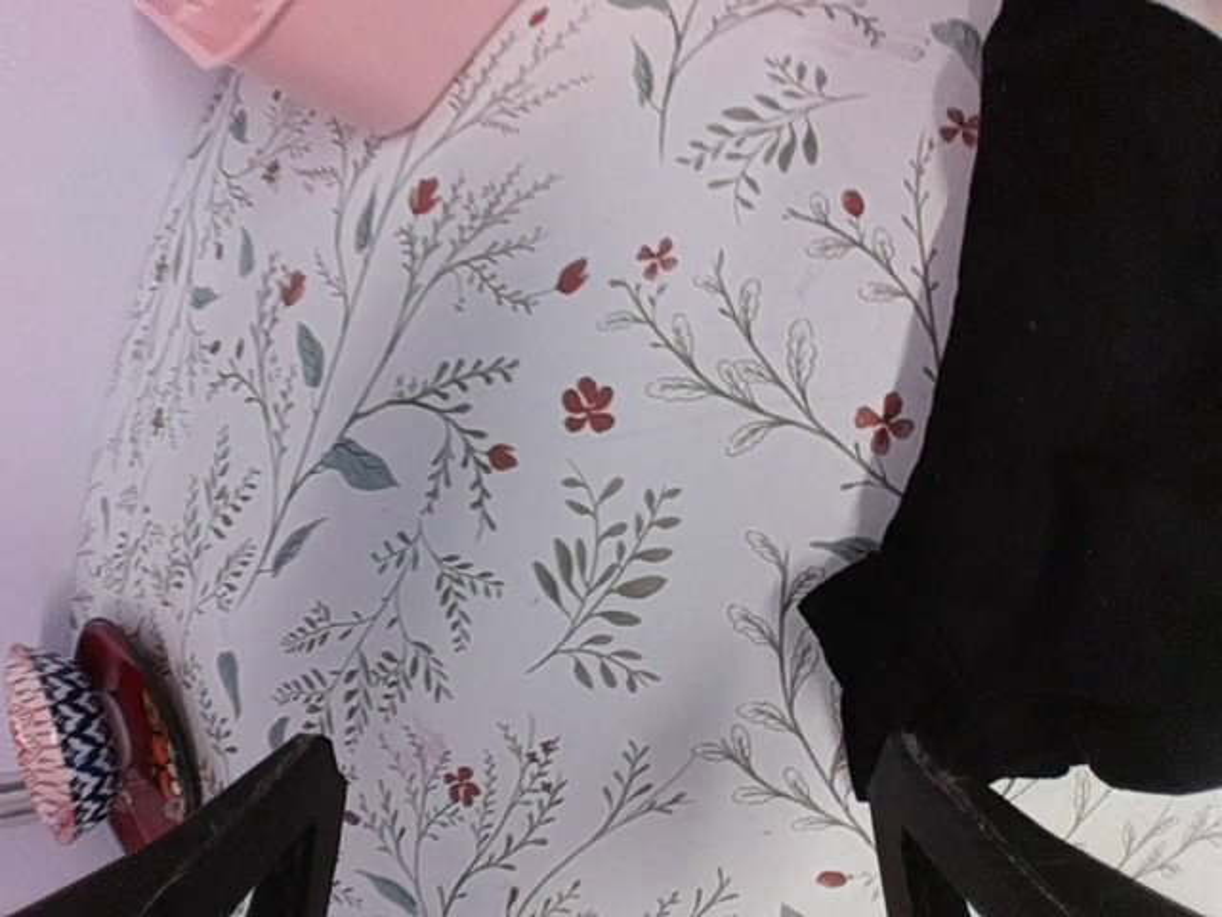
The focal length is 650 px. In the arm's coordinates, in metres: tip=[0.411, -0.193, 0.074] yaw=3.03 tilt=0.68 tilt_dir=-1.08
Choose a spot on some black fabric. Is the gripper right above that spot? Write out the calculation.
Black fabric: at (1028, 625)
Where the gripper would land: (725, 678)
Error right in the picture ≈ 0.072 m
Error up in the picture ≈ 0.017 m
Picture right, in the arm's axes = (cos(yaw), sin(yaw)) = (cos(3.03), sin(3.03)) = (-0.994, 0.111)
Picture up, in the arm's axes = (-sin(yaw), cos(yaw)) = (-0.111, -0.994)
Move = error right × picture right + error up × picture up = 0.072 × (-0.994, 0.111) + 0.017 × (-0.111, -0.994) = (-0.073, -0.009) m
New position = tip + move = (0.411, -0.193) + (-0.073, -0.009) = (0.338, -0.202) m
Distance to move = √((-0.073)² + (-0.009)²) = 0.074 m
Lined up (within 0.02 m)? 0.074 ≥ 0.02, so no
